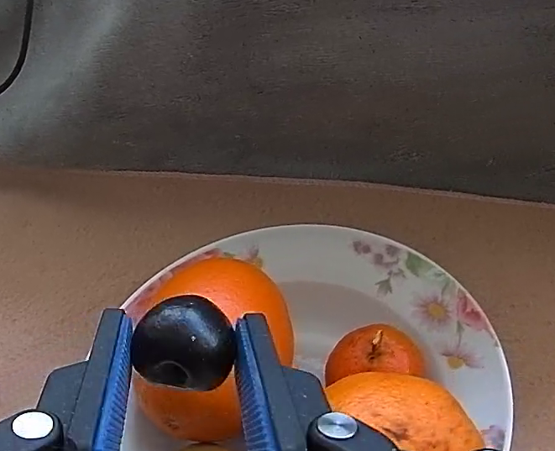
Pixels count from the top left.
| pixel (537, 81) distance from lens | 21 cm. |
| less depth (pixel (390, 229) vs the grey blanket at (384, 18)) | The grey blanket at (384, 18). |
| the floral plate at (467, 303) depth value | 21 cm. |
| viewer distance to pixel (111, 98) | 26 cm. |
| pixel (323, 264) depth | 24 cm. |
